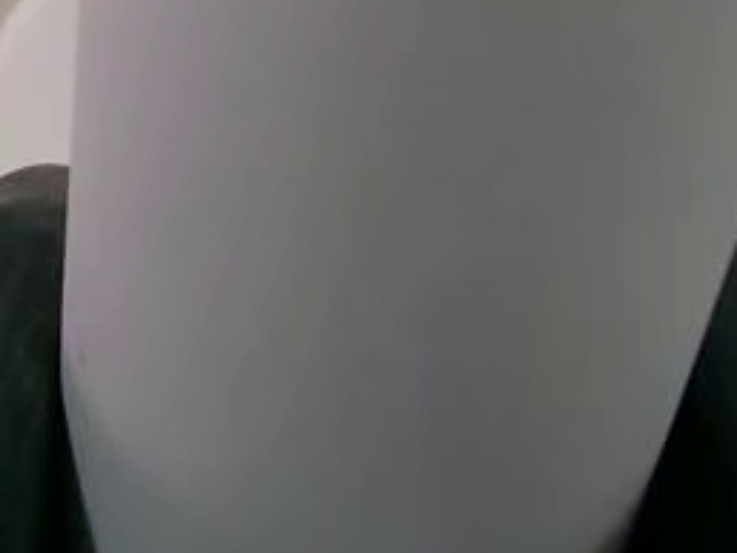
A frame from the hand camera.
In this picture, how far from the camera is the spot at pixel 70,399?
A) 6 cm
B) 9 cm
A)
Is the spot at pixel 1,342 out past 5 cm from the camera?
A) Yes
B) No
A)
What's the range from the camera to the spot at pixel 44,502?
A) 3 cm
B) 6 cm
B)
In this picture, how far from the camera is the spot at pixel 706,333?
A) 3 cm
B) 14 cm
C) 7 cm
C)
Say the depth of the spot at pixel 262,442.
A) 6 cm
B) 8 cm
A)
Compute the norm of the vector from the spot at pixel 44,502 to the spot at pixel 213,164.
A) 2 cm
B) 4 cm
A)
